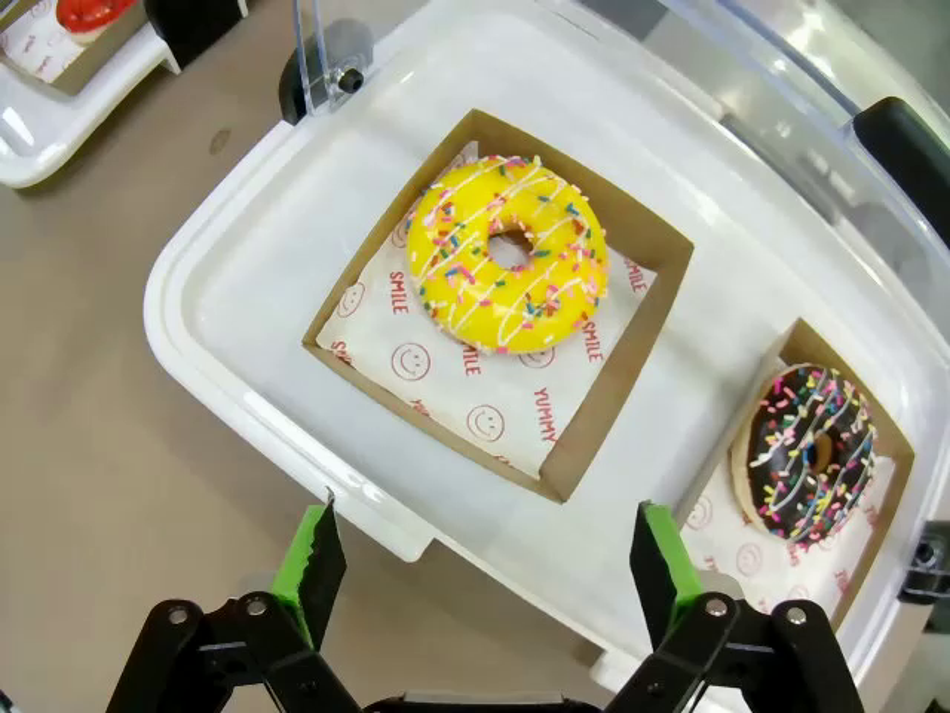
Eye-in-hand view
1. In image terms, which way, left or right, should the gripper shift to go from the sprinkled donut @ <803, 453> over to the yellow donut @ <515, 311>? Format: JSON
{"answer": "left"}
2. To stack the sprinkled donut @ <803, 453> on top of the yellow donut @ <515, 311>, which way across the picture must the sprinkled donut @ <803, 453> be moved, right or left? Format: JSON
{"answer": "left"}
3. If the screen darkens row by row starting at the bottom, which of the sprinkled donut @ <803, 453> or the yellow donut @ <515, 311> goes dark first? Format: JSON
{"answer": "the sprinkled donut"}
